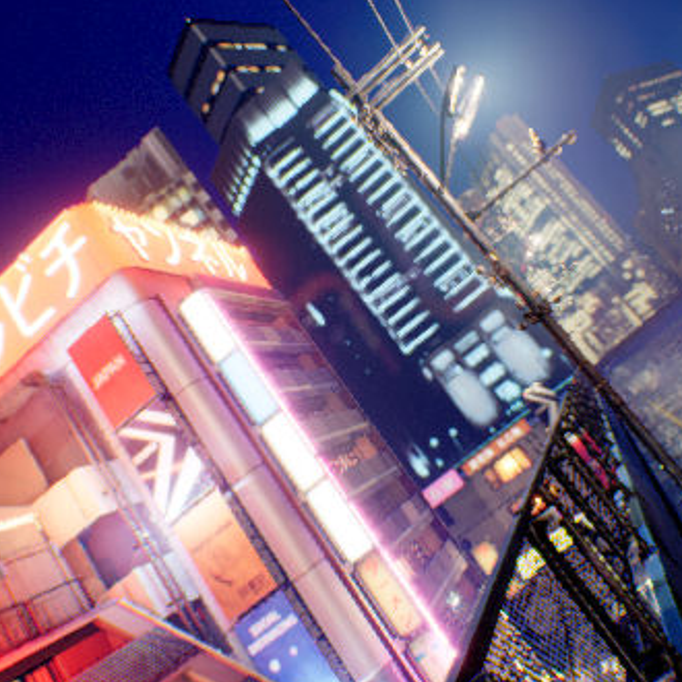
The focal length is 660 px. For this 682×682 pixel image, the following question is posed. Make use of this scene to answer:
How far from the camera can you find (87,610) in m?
25.1

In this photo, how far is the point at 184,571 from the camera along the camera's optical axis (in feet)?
93.2

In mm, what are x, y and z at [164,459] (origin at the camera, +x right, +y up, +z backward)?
(-7146, -4767, -28001)

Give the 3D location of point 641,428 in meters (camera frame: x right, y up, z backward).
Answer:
(4.63, -1.33, -10.00)

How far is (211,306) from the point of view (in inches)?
1198

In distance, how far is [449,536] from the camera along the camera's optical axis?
39.9 metres

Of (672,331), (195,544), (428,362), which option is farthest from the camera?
(428,362)

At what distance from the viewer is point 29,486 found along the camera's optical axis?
29.7 metres

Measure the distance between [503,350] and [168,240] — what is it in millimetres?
49633

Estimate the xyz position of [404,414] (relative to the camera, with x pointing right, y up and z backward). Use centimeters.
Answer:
(779, -863, -8022)

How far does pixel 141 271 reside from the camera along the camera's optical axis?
3121cm

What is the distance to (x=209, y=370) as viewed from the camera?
29.4 meters

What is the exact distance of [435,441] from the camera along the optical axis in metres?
78.8

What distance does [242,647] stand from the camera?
90.6 ft

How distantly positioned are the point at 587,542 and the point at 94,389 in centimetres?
2813

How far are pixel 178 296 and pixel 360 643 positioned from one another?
57.3 feet

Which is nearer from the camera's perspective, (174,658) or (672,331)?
(174,658)

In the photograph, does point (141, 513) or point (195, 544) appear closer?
point (195, 544)

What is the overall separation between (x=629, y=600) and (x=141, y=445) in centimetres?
2667

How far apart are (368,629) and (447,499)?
24.8m

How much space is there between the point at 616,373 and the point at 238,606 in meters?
43.5

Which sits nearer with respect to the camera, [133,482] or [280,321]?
[133,482]

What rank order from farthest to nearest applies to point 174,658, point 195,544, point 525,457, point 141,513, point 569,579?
point 525,457 > point 141,513 > point 195,544 > point 174,658 > point 569,579
